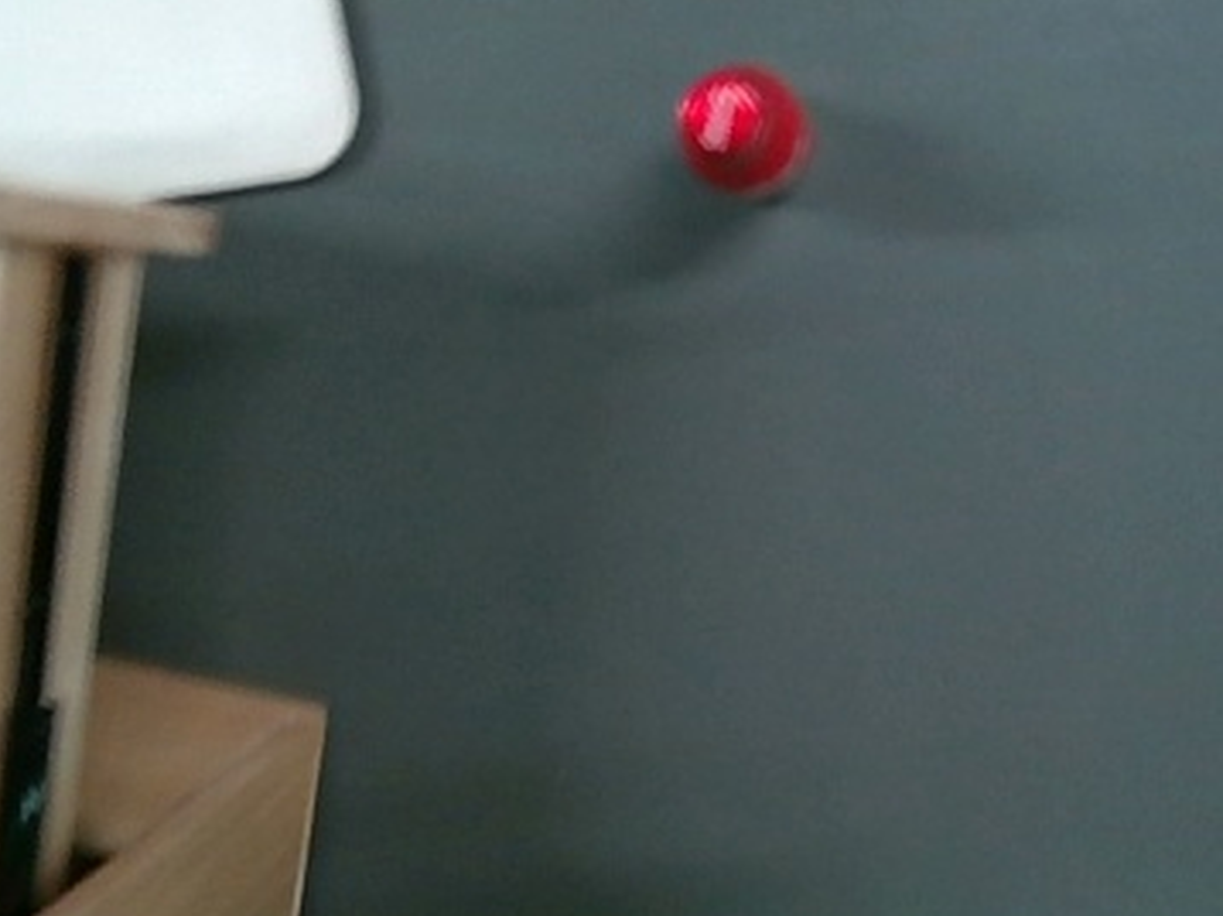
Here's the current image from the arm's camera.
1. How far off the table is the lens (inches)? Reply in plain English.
The camera is at 26.3 inches.
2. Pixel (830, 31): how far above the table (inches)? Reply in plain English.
It's 0.0 inches up.
